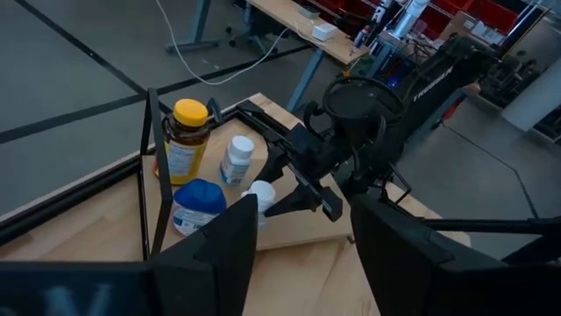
Prompt: Which is further into the scene, pixel 102,45 or pixel 526,200?
[A] pixel 526,200
[B] pixel 102,45
Response: A

Prompt: Which is further into the scene, pixel 346,55 or pixel 508,164?
[A] pixel 508,164
[B] pixel 346,55
Response: A

Prompt: Which is further into the scene, pixel 363,298 or pixel 408,17?
[A] pixel 363,298
[B] pixel 408,17
Response: B

Prompt: Give me the range from the camera to pixel 68,217.
[A] 0.80 m
[B] 0.40 m
Response: B

Prompt: Length of the straight line joining pixel 102,45 and pixel 68,217?
[A] 1.23 m
[B] 2.52 m
Response: B

Prompt: Taking depth into account, what's the distance between pixel 508,164 and pixel 526,200?
[A] 1.30 m
[B] 0.68 m
Response: B

Prompt: Compute the norm of the vector from pixel 363,298 to pixel 346,55.
[A] 2.14 m
[B] 3.75 m
Response: A

